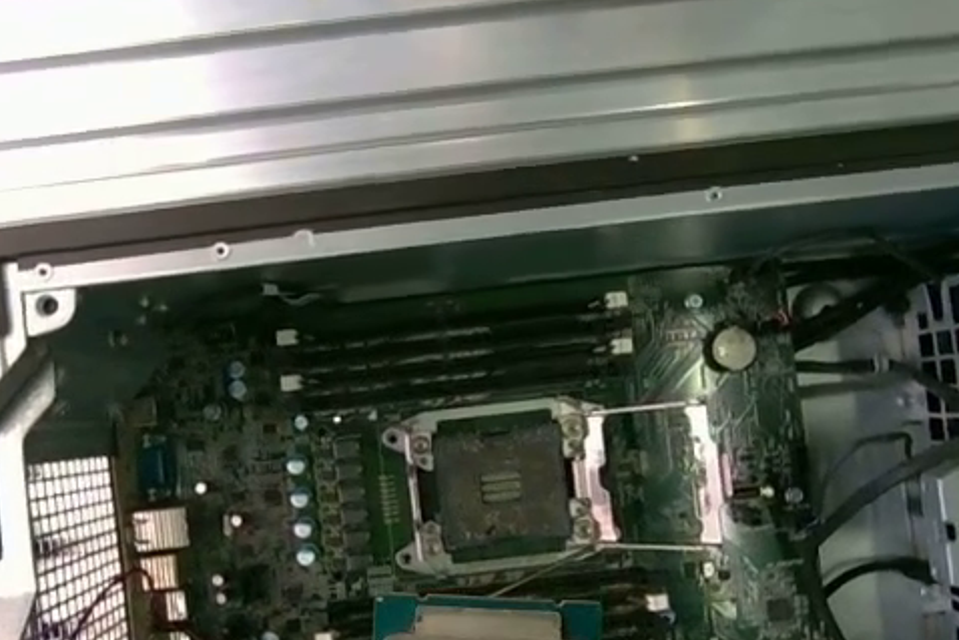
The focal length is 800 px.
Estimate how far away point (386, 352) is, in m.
0.37
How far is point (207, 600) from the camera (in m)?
0.36
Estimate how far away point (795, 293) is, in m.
0.39
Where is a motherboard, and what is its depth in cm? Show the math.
Pixel: (588, 440)
Edge pixels: (178, 561), (795, 532)
Span in pixels = sqrt((795 - 178)**2 + (561 - 532)**2) = 618 px
Physical span ~ 28.2 cm
Distance from the camera = focal length * physical span / span in pixels = 800 * 28.2 / 618 = 36.5 cm
